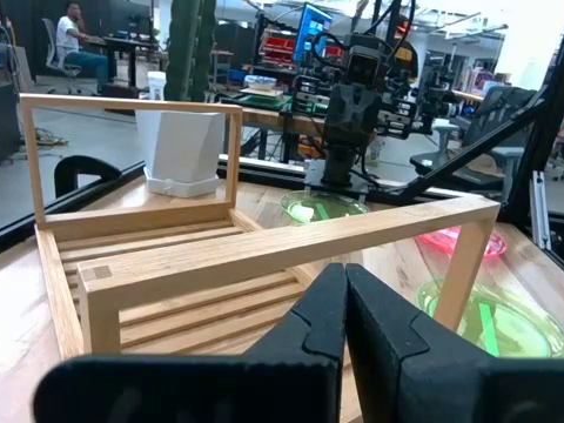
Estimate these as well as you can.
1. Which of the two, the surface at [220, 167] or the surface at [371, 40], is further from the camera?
The surface at [220, 167]
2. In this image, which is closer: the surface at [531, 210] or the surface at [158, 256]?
The surface at [158, 256]
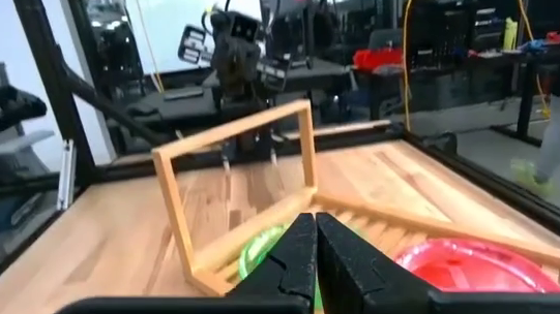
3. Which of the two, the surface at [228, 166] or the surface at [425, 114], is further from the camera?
The surface at [425, 114]
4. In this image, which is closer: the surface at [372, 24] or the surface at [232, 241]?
The surface at [232, 241]
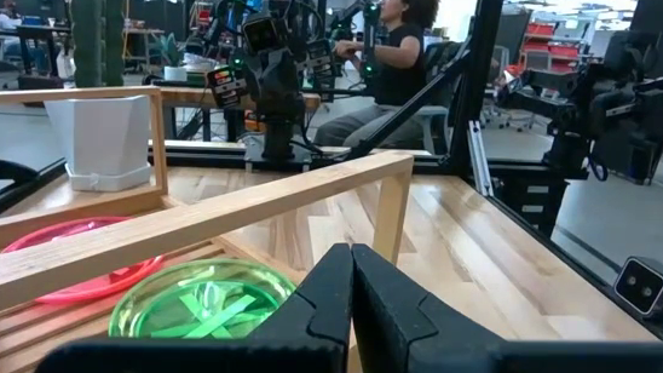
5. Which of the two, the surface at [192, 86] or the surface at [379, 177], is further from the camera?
The surface at [192, 86]
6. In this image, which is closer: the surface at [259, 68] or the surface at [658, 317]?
The surface at [658, 317]
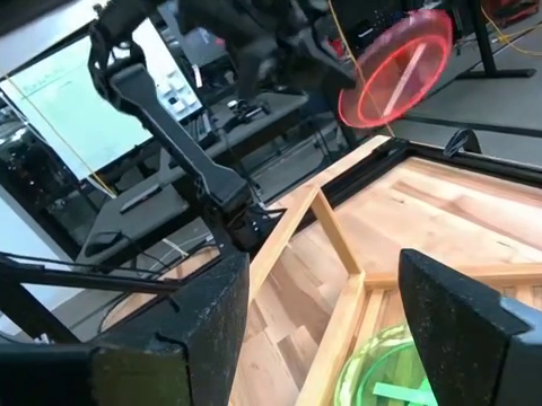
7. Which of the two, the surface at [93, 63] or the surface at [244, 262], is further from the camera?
The surface at [93, 63]
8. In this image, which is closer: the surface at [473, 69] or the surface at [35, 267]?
The surface at [35, 267]
